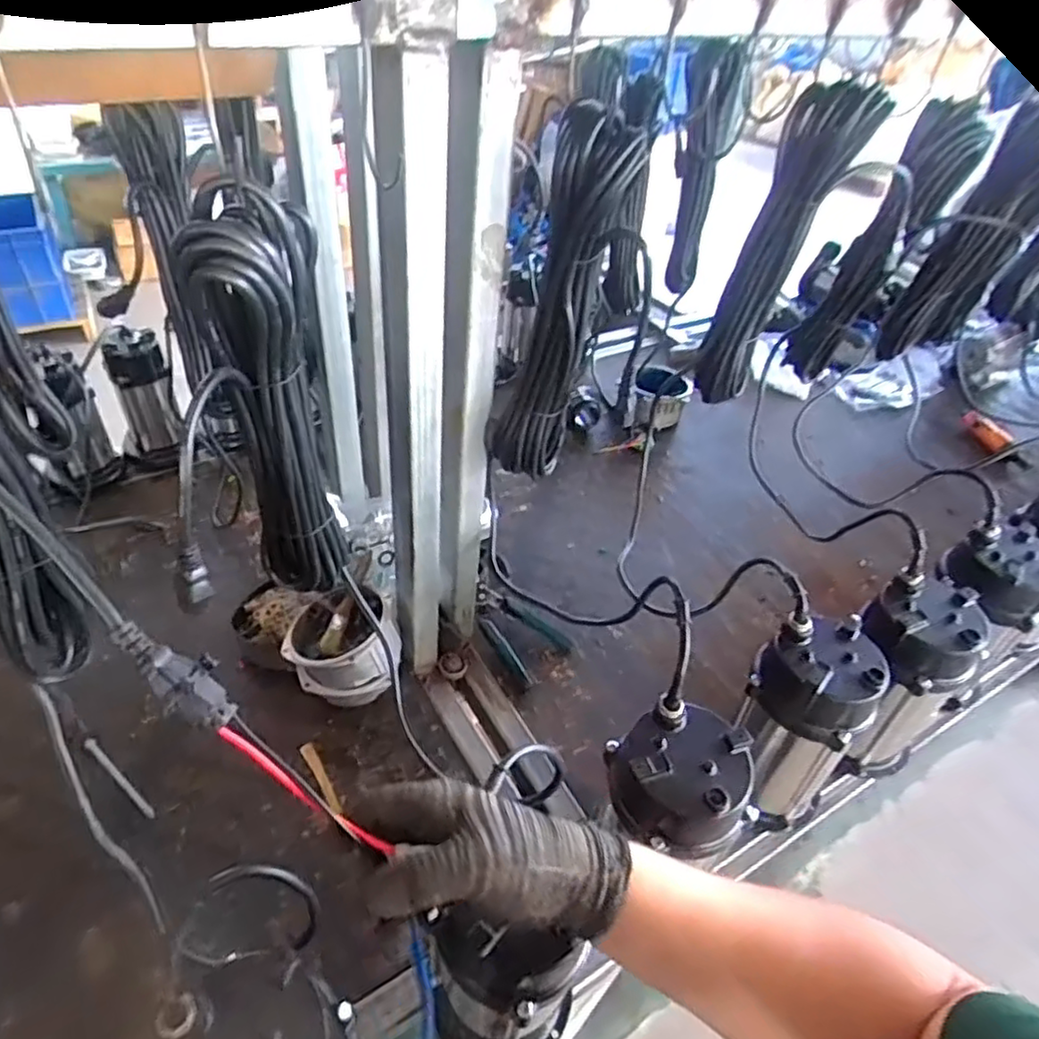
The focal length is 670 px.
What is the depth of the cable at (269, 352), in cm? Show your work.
Edge pixels: (239, 179), (285, 586)
Real size: about 30.9 cm
Size in pixels = sqrt((285 - 239)^2 + (586 - 179)^2) = 410 px
Distance from the camera = focal length * real size / size in pixels = 670 * 30.9 / 410 = 50.5 cm
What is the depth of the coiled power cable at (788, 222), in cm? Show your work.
Edge pixels: (877, 83), (704, 403)
Real size: about 40.2 cm
Size in pixels = sqrt((877 - 704)^2 + (403 - 83)^2) = 364 px
Distance from the camera = focal length * real size / size in pixels = 670 * 40.2 / 364 = 74.0 cm
